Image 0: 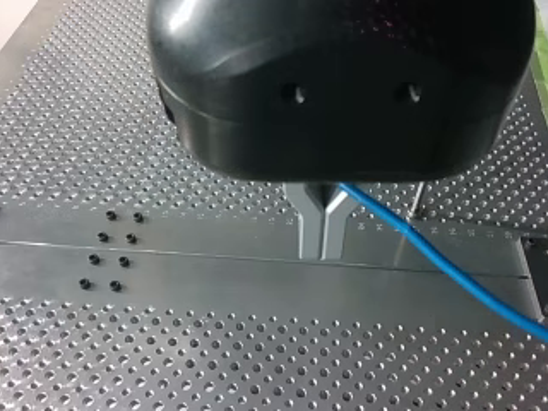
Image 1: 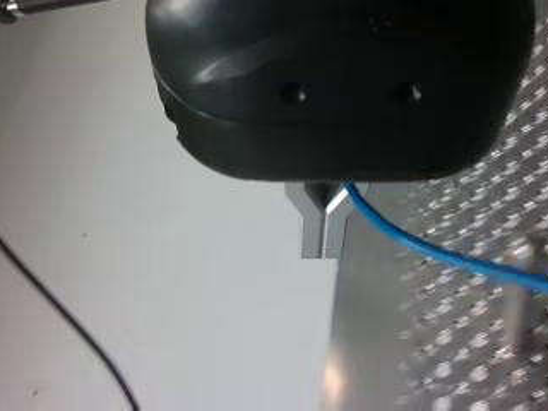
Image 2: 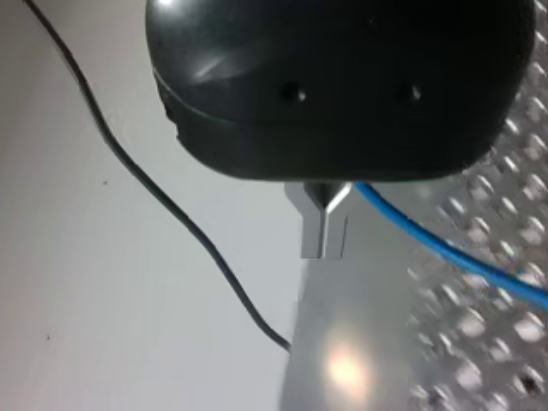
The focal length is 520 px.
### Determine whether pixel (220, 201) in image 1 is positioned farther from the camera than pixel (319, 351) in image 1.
yes

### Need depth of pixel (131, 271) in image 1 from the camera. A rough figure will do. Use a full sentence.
The image puts pixel (131, 271) in image 1 at a depth of 0.44 m.

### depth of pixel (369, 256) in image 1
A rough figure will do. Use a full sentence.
Pixel (369, 256) in image 1 lies at roughly 0.36 m from the camera.

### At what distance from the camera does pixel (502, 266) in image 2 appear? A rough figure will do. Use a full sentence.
Pixel (502, 266) in image 2 appears at a camera distance of 0.20 m.

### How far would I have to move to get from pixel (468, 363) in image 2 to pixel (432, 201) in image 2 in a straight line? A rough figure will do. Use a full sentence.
The actual distance between pixel (468, 363) in image 2 and pixel (432, 201) in image 2 is close to 0.07 m.

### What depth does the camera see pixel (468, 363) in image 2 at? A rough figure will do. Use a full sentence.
The distance between the camera and pixel (468, 363) in image 2 comes out to 0.19 m.

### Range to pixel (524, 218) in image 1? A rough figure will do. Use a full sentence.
The estimated depth of pixel (524, 218) in image 1 from the camera is 0.33 m.

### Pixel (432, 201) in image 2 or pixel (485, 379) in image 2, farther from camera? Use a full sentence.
Between pixel (432, 201) in image 2 and pixel (485, 379) in image 2, the greater distance from the camera belongs to pixel (432, 201) in image 2.

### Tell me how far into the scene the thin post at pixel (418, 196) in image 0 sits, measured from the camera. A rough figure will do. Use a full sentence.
The image puts the thin post at pixel (418, 196) in image 0 at a depth of 0.57 m.

